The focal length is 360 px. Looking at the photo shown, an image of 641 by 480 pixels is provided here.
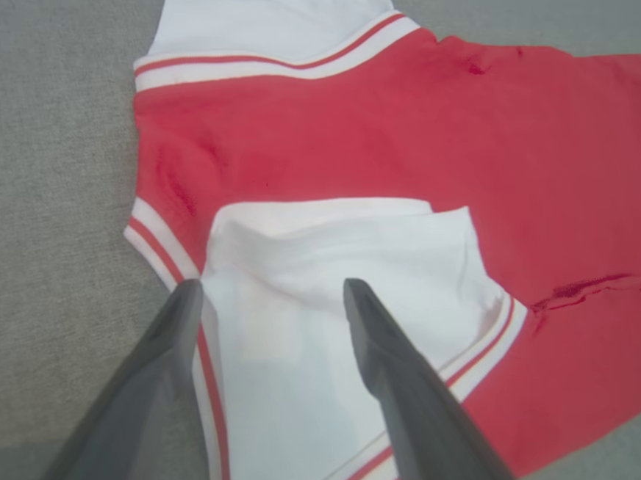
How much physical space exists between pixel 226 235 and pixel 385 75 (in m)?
0.134

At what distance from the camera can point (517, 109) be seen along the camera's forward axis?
0.872 ft

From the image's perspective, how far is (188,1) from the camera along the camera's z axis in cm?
17.4

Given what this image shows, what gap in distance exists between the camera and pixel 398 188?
0.188 m

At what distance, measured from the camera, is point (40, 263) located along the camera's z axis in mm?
114

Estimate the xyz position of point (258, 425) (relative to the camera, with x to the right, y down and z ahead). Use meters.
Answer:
(-0.023, 0.069, 0.126)

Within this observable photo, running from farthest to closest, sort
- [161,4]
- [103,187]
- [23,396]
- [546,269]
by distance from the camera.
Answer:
1. [546,269]
2. [161,4]
3. [103,187]
4. [23,396]

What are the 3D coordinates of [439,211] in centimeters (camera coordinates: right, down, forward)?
(6.2, -1.5, 19.7)

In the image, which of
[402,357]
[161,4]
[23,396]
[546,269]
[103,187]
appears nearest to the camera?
[402,357]

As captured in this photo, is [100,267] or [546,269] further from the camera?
[546,269]

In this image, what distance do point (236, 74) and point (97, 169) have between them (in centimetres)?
7.7

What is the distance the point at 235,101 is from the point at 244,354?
112mm

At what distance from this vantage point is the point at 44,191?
12.1 cm

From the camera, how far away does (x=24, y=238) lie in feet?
0.373

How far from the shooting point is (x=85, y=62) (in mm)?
143

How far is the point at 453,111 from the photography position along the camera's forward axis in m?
0.230

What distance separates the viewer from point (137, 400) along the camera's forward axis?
0.064 m

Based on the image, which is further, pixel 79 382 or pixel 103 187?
pixel 103 187

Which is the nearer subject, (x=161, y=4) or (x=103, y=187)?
(x=103, y=187)

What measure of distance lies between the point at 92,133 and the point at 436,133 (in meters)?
0.176

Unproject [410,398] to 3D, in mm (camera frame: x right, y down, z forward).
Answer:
(17, 31, 69)

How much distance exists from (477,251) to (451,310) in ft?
0.134

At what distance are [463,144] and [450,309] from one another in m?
0.103
